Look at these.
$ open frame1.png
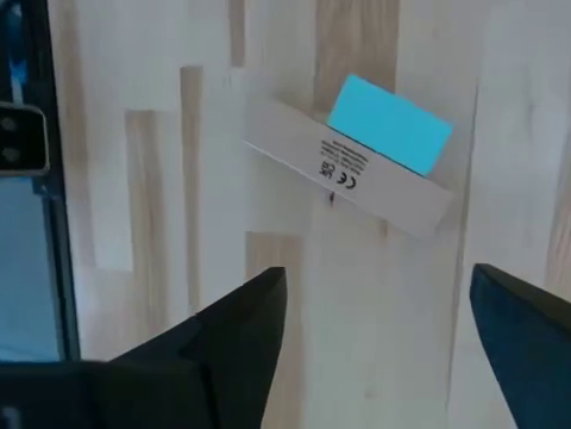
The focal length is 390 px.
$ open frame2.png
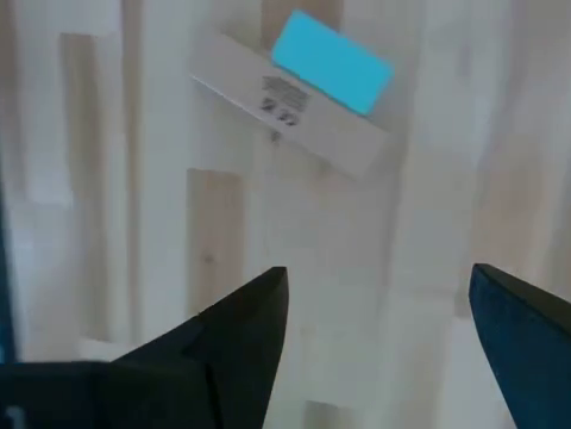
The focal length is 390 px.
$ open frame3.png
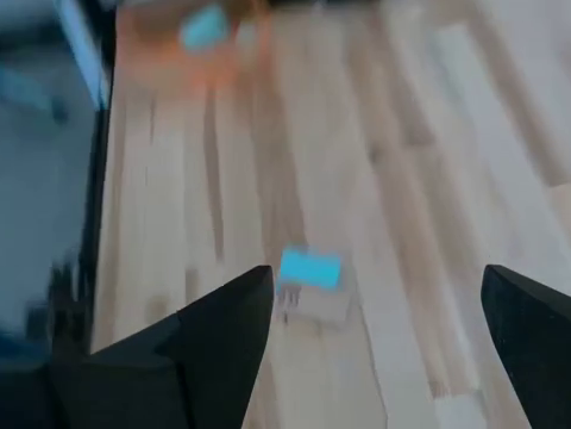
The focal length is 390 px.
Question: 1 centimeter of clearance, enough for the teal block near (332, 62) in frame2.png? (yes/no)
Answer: No

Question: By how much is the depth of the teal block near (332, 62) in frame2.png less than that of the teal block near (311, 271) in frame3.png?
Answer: 18.7 centimeters

